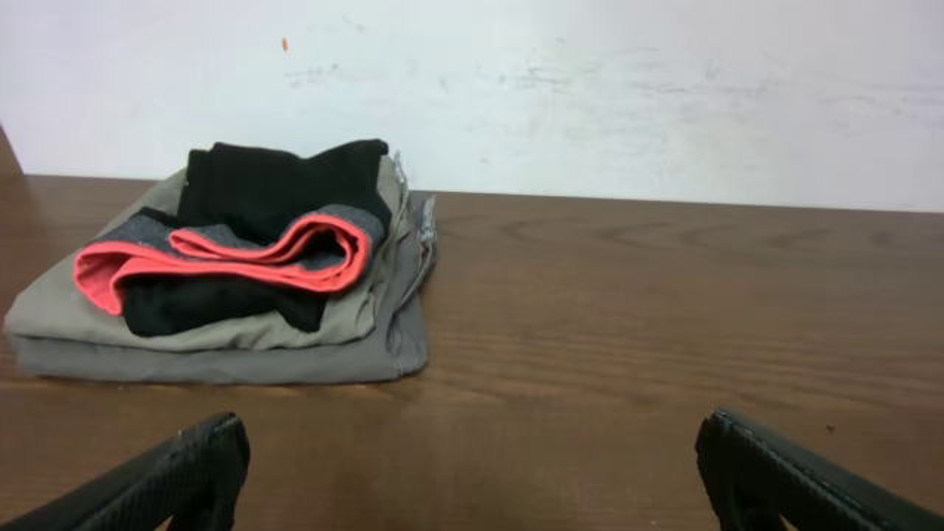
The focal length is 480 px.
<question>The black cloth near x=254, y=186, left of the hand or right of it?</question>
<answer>left</answer>
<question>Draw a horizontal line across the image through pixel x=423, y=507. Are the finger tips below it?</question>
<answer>no</answer>
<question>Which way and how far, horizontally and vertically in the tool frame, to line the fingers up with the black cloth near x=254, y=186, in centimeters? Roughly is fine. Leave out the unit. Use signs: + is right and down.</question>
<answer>-18, 4</answer>
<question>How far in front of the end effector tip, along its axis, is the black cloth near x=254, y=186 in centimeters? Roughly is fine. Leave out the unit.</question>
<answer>31</answer>
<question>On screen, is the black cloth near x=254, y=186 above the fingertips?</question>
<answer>yes</answer>
